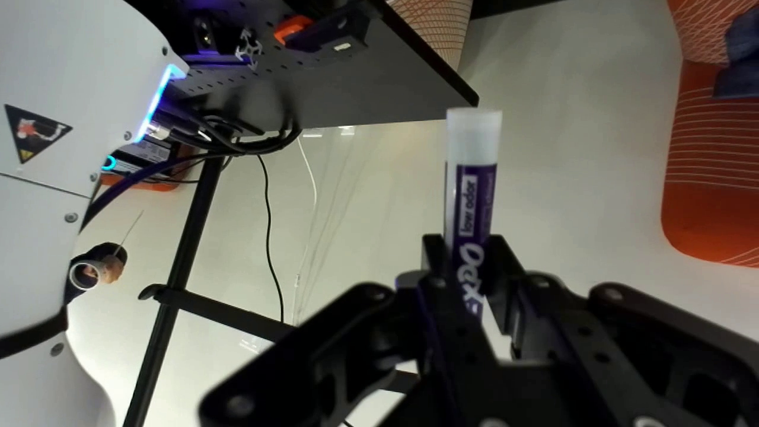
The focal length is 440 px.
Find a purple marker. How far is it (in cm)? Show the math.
Pixel: (472, 123)
Edges: (445, 211), (491, 215)
Apparent size = √((491 − 445)² + (215 − 211)²) = 46 px
Real size ≈ 1.6 cm
Depth = focal length × real size ÷ apparent size = 440 × 1.6 ÷ 46 = 15.3 cm
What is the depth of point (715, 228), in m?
0.771
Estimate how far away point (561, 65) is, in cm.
121.0
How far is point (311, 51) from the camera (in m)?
0.310
